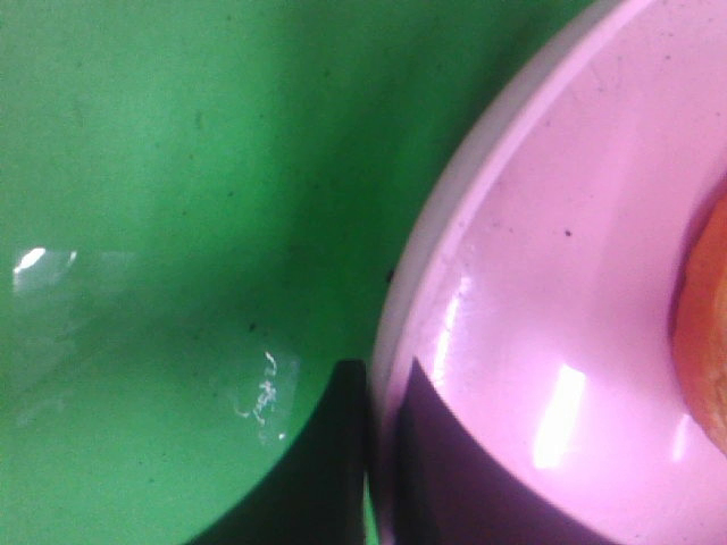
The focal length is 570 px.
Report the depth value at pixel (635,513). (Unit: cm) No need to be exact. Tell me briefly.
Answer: Maybe 15 centimeters.
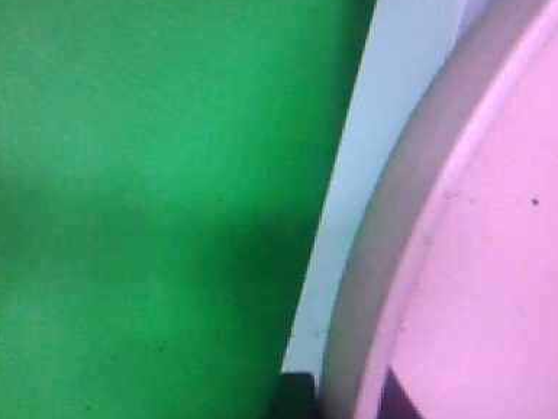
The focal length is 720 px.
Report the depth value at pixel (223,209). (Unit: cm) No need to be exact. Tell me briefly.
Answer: Maybe 18 centimeters.
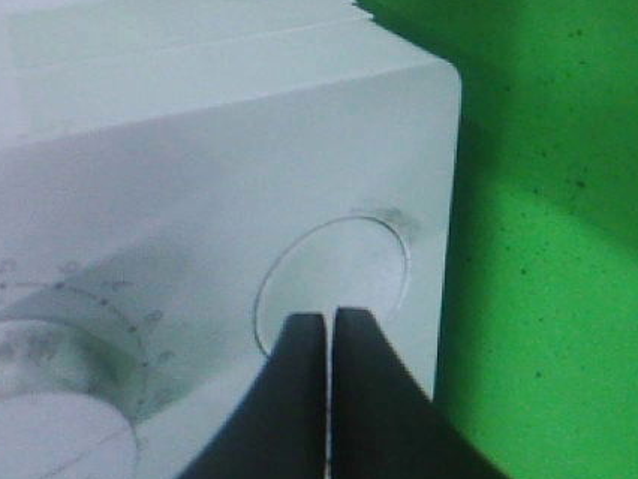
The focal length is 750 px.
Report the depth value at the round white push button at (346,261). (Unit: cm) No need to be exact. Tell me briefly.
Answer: Maybe 15 centimeters.
